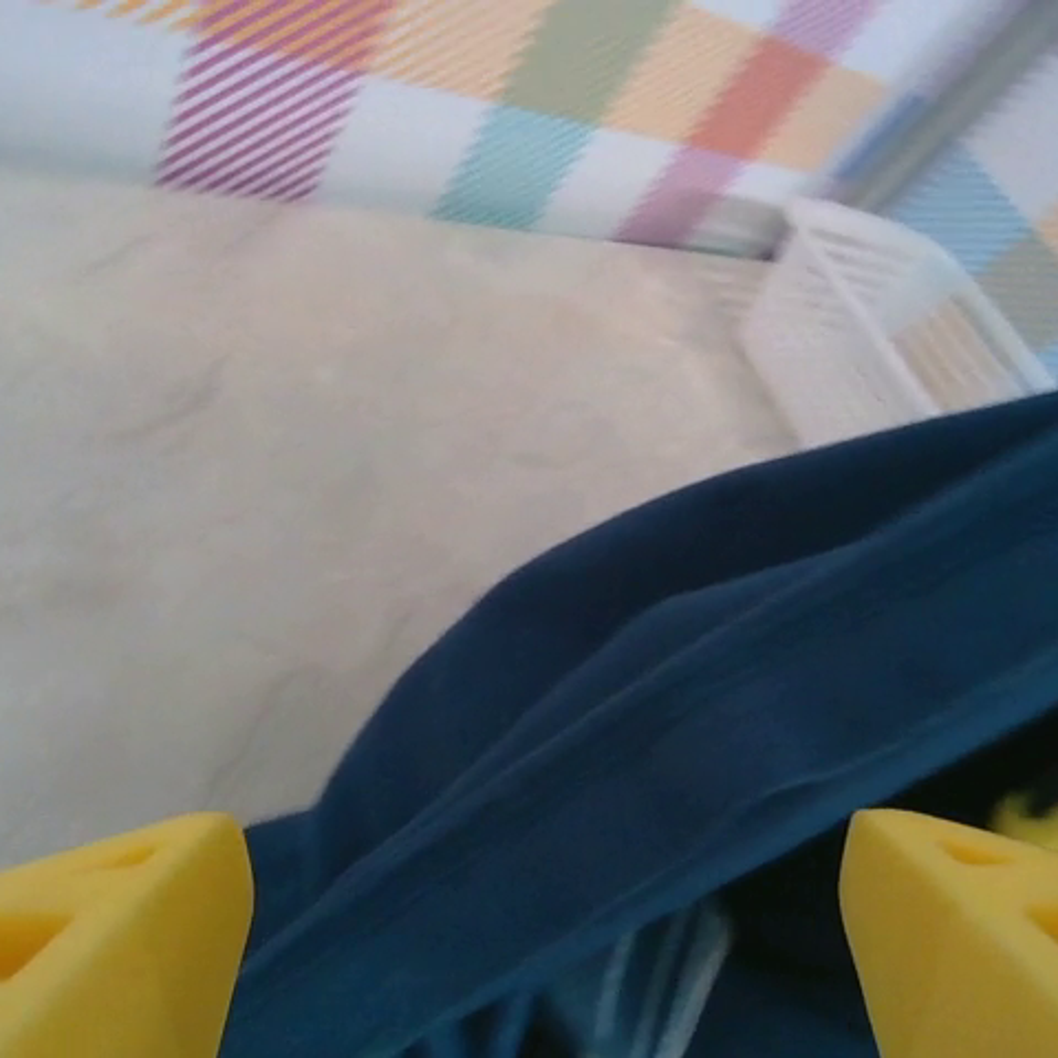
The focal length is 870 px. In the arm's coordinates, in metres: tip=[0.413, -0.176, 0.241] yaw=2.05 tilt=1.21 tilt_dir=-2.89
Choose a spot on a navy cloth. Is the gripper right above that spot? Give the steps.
Navy cloth: at (779, 644)
Going straight down, the gripper lands at: (280, 1008)
Gap right in the picture ≈ 0.040 m
Gap up in the picture ≈ 0.039 m
Picture right, in the arm's axes = (cos(yaw), sin(yaw)) = (cos(2.05), sin(2.05)) = (-0.461, 0.887)
Picture up, in the arm's axes = (-sin(yaw), cos(yaw)) = (-0.887, -0.461)
Move = gap right × picture right + gap up × picture up = 0.040 × (-0.461, 0.887) + 0.039 × (-0.887, -0.461) = (-0.053, 0.018) m
Goal = tip + move = (0.413, -0.176) + (-0.053, 0.018) = (0.360, -0.158) m
Distance to move = √((-0.053)² + 0.018²) = 0.056 m
Lined up (within 0.02 m)? 0.056 ≥ 0.02, so no
